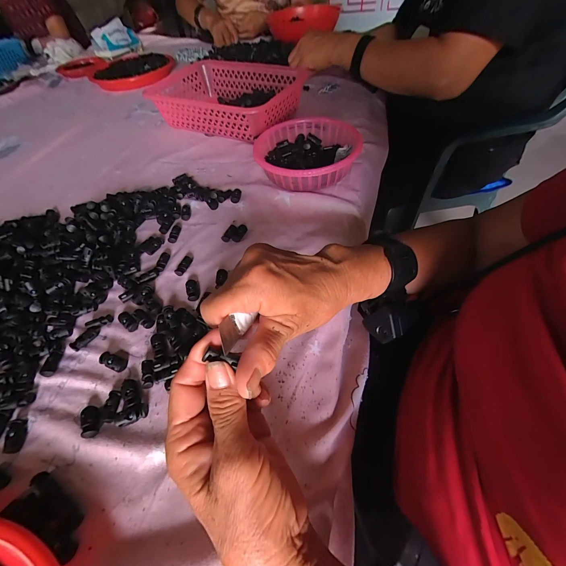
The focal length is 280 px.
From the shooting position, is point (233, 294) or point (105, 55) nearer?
point (233, 294)

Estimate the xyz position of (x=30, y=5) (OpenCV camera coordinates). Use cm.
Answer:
(-92.4, -101.7, 104.3)

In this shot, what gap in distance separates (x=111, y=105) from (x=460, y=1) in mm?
769

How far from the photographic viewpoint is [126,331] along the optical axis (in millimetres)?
325

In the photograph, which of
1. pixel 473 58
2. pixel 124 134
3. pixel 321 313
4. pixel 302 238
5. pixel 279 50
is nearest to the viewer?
pixel 321 313

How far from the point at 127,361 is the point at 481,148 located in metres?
0.71

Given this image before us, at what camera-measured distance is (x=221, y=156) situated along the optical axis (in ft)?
1.76

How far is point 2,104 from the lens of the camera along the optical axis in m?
0.76

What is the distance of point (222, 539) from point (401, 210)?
0.68m

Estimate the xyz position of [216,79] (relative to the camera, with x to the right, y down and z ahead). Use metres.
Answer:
(-0.153, -0.472, 0.659)

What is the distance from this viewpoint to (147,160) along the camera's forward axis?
0.55 m

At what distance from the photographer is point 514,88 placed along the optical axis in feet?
1.75

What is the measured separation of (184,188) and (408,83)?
445 millimetres

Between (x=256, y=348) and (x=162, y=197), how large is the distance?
0.38m

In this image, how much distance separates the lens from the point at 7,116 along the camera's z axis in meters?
0.73

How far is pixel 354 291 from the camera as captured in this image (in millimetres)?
237

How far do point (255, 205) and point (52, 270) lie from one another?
0.28 metres

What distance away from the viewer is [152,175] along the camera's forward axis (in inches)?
20.53

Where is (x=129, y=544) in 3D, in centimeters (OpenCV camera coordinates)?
(-11.4, 19.4, 21.1)

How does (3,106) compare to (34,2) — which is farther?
(34,2)

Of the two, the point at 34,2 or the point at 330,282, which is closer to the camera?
the point at 330,282

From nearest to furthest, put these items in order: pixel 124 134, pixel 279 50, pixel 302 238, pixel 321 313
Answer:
pixel 321 313 → pixel 302 238 → pixel 124 134 → pixel 279 50

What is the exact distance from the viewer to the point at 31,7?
1.05m
